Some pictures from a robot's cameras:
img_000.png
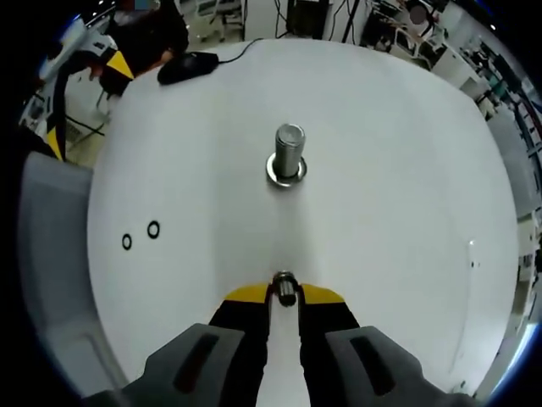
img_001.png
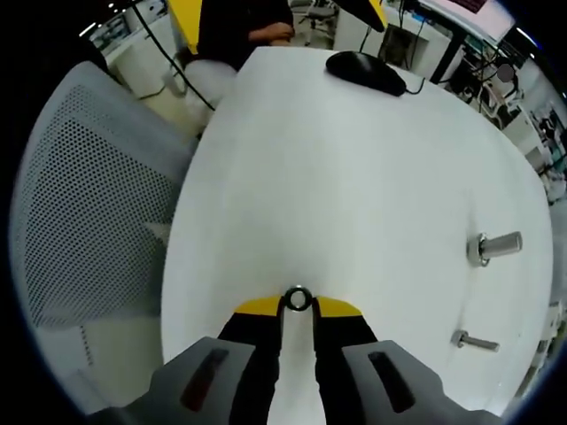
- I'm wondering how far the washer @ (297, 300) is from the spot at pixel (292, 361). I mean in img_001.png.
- Roughly 50 millimetres in a straight line.
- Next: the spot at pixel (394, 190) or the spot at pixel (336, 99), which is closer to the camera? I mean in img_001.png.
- Closer: the spot at pixel (394, 190)
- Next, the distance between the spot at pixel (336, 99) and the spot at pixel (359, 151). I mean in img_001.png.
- approx 73 millimetres
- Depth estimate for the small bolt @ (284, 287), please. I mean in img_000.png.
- Its depth is about 119 millimetres.
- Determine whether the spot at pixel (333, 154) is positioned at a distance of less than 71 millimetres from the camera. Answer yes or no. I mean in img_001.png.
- no
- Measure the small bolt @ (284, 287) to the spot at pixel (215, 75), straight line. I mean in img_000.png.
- That's roughly 285 millimetres.
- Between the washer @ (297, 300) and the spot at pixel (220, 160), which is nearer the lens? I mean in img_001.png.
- The washer @ (297, 300).
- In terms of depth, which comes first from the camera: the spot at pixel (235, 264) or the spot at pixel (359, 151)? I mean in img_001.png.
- Closer: the spot at pixel (235, 264)
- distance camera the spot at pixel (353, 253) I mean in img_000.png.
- Around 153 millimetres.
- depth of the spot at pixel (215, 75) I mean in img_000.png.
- The depth is 204 millimetres.
